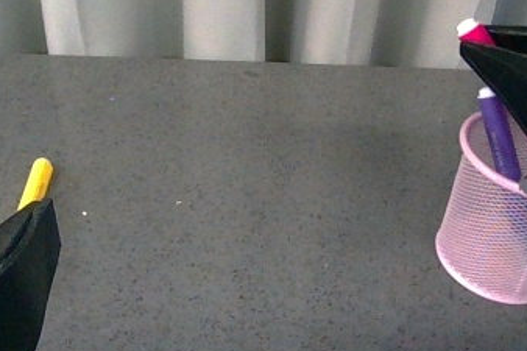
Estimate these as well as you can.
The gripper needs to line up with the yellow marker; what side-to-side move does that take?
left by 16.6 cm

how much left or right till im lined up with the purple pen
right by 15.4 cm

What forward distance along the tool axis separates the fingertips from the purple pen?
24.2 cm

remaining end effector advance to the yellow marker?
30.3 cm

